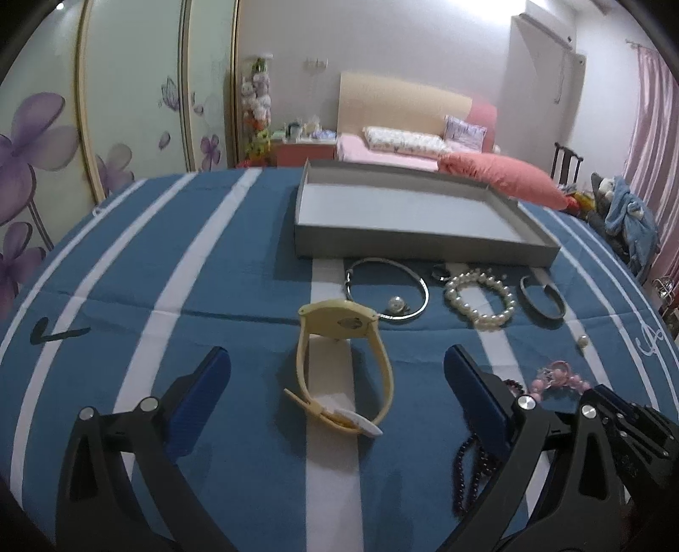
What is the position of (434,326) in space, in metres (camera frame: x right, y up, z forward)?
(0.073, -0.037, 0.187)

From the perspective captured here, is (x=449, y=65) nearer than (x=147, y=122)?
No

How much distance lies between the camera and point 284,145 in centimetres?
173.5

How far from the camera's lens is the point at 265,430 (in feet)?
0.397

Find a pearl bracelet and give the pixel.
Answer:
[481, 297]

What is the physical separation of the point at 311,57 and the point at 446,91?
3.825 ft

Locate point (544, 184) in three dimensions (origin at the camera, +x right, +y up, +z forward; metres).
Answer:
(1.120, 0.503, 1.021)

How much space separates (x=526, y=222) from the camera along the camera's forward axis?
1.007 feet

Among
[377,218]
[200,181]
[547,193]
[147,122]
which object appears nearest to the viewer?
[377,218]

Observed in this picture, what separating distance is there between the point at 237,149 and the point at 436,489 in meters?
2.404

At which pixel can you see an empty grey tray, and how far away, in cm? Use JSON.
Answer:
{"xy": [425, 246], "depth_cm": 23.2}

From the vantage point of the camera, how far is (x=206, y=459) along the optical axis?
0.102m

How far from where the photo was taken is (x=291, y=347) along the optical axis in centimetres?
16.5

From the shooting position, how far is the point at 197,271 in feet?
0.695

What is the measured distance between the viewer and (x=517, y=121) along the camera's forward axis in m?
1.812

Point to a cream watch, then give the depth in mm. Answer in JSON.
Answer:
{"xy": [343, 360], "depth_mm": 161}

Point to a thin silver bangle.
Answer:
(385,293)

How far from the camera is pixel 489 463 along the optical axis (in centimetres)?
10.4

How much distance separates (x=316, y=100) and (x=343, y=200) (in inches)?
78.26

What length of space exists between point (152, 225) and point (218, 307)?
194 millimetres

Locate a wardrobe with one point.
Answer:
[43,127]

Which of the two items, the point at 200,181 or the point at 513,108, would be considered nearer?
the point at 200,181
